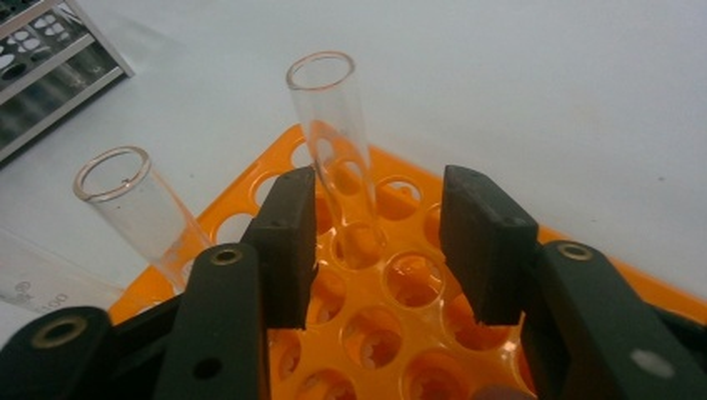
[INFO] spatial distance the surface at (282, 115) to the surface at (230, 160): 4.6 centimeters.
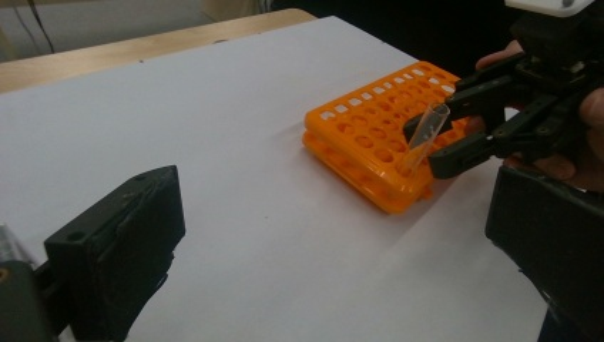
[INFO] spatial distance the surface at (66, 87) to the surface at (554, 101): 45.3 centimeters.
